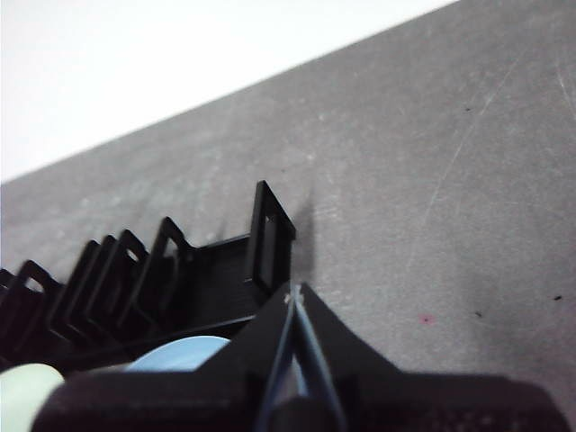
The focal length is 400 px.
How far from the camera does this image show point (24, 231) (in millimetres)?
699

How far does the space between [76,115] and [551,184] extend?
81.4cm

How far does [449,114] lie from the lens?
460 millimetres

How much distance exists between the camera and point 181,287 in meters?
0.423

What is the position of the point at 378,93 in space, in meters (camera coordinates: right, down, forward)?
(0.113, -0.165, 0.550)

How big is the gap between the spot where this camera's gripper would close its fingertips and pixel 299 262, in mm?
272

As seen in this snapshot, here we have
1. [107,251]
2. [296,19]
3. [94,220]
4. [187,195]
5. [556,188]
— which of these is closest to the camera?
[556,188]

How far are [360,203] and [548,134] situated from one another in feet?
0.612

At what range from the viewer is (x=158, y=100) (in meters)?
0.781

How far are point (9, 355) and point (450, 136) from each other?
0.526m

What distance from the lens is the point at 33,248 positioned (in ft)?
2.117

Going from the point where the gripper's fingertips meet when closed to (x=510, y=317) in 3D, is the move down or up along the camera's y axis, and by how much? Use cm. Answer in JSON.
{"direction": "down", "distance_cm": 4.7}

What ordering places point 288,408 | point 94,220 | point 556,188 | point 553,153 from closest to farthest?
point 288,408 < point 556,188 < point 553,153 < point 94,220

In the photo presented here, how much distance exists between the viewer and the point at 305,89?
645 millimetres

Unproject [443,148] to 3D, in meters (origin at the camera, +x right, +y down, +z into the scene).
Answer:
(0.156, -0.070, 0.429)

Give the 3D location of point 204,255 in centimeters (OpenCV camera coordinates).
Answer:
(-10.0, 4.5, 45.0)

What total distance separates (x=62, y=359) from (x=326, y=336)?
423mm

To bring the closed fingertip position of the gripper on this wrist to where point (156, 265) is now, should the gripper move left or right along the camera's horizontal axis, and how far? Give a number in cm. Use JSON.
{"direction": "left", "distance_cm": 13.0}

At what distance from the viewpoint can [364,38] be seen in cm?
68.4

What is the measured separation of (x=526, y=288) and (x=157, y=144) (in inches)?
24.55

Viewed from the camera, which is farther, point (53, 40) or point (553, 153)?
point (53, 40)

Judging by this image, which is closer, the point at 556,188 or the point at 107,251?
the point at 556,188

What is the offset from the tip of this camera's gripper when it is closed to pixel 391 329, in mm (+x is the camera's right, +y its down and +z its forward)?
(75, 65, 185)

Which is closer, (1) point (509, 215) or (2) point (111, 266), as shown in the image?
(1) point (509, 215)

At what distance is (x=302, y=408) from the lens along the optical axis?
0.074 meters

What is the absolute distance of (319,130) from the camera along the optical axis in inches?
21.55

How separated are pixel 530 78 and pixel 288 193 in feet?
0.969
